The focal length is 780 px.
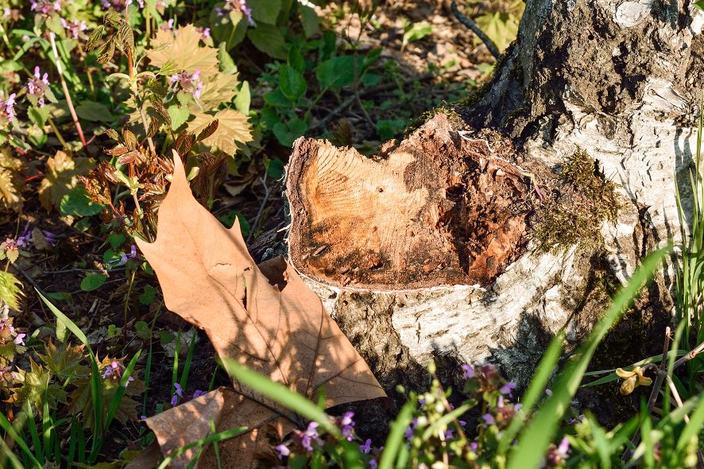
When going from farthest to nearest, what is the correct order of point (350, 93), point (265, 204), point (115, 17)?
1. point (350, 93)
2. point (265, 204)
3. point (115, 17)

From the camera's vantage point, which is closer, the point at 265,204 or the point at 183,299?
the point at 183,299

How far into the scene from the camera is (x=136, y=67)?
93.5 inches

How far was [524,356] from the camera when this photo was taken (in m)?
1.95

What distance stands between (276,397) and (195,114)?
172 centimetres

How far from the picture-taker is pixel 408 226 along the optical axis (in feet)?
6.57

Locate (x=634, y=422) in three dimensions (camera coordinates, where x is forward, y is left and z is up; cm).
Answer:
(127, -47, -31)

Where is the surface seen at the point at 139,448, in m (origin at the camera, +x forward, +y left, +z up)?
(1.88, 0.51, -0.51)

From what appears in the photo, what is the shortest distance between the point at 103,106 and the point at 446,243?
1664 mm

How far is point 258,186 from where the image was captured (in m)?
2.99

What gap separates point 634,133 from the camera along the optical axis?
2.03m

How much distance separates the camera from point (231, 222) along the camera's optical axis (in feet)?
9.07

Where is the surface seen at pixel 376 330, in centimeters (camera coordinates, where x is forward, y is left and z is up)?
(191, -6, -24)

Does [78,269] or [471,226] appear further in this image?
[78,269]

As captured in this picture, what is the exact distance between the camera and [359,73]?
135 inches

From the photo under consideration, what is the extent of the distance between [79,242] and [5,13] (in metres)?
1.11

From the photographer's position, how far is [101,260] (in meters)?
2.70

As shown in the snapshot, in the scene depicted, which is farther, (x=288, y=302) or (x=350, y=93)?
(x=350, y=93)

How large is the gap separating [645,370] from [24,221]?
2.18 metres

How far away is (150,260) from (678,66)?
4.58 ft

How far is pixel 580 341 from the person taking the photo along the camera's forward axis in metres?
1.98

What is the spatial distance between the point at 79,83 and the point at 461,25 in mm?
1834

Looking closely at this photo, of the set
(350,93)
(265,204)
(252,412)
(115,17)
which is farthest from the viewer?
(350,93)
